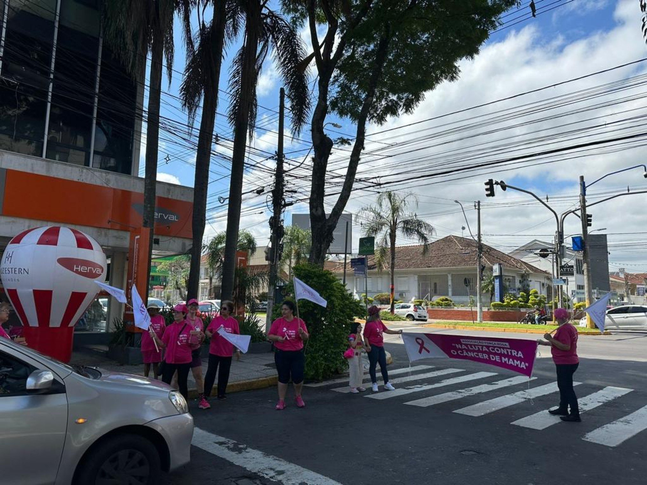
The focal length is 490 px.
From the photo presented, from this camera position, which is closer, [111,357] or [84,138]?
[111,357]

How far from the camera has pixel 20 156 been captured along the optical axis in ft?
39.2

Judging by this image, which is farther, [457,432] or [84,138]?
[84,138]

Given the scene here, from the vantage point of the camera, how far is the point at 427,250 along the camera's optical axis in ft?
117

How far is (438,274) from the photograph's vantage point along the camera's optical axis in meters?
47.2

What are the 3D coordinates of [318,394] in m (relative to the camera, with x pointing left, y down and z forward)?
(0.10, 2.79, 9.02)

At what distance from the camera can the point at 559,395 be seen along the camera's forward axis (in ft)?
28.9

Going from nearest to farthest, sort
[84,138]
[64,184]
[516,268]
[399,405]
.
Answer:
[399,405] < [64,184] < [84,138] < [516,268]

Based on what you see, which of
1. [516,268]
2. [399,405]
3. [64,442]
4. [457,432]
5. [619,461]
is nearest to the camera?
[64,442]

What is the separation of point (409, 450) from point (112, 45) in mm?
12098

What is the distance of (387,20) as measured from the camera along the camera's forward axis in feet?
42.0

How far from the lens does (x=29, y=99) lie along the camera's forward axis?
1395 cm

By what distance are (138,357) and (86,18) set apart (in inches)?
411

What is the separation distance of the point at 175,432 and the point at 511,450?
3786 mm

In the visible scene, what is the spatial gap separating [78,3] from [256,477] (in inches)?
597

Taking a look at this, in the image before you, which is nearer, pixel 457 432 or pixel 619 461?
pixel 619 461

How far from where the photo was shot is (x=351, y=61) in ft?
47.6

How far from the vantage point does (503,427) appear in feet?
21.8

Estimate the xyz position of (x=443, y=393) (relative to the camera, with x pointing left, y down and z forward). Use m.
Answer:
(-2.21, 2.78, 9.04)

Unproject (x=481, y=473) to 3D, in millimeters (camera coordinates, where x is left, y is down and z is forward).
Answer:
(-1581, 2315, 4934)

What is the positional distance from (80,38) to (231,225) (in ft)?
23.4

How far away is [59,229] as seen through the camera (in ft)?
30.3

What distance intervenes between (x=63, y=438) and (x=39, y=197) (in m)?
10.3
